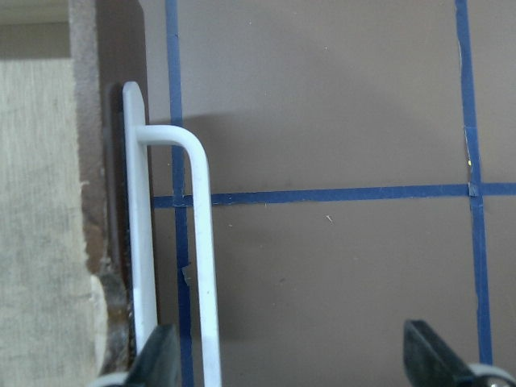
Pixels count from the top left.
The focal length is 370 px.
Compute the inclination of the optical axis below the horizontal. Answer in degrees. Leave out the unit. 85
